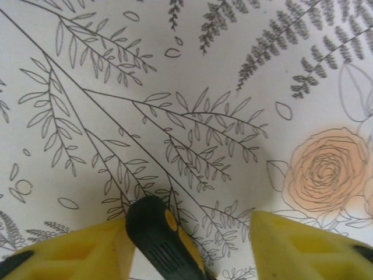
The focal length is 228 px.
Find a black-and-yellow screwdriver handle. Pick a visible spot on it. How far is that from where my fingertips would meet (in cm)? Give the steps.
Where the fingertips would meet: pixel (192, 223), depth ≈ 9.4 cm
Black-and-yellow screwdriver handle: pixel (154, 234), depth ≈ 7.7 cm
Ahead = object depth − fingertip depth = 7.7 − 9.4 = -1.7 cm
Right of the fingertips ≈ -1.3 cm
Down from the fingertips ≈ -0.2 cm
Total distance = √(ahead² + right² + down²) = √((-1.7)² + (-1.3)² + (-0.2)²) = 2.1 cm
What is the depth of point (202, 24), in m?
0.07
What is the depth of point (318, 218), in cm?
10.3
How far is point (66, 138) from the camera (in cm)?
8.0
